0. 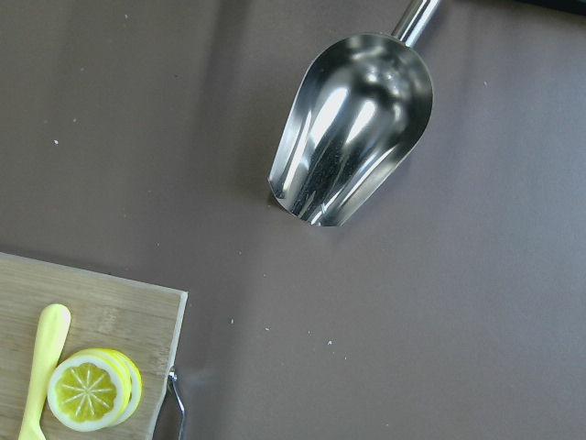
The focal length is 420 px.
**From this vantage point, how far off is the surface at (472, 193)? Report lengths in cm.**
34.5

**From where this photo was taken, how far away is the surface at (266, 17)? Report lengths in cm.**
35.0

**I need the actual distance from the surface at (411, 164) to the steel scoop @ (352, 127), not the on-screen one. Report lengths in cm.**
6.1

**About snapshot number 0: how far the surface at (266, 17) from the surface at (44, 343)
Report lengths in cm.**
31.0

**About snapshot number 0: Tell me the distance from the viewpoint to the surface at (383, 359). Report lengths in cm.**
34.3

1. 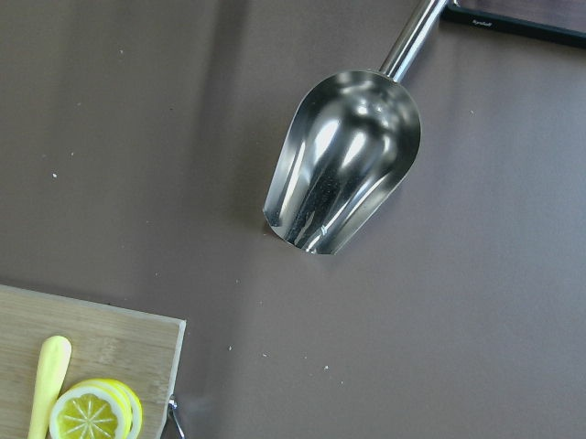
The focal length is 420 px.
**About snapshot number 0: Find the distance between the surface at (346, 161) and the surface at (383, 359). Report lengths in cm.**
16.3

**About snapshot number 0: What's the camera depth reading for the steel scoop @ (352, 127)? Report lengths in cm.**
32.4

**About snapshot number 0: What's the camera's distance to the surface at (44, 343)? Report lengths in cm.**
32.0

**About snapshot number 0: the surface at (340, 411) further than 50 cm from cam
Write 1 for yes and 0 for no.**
0

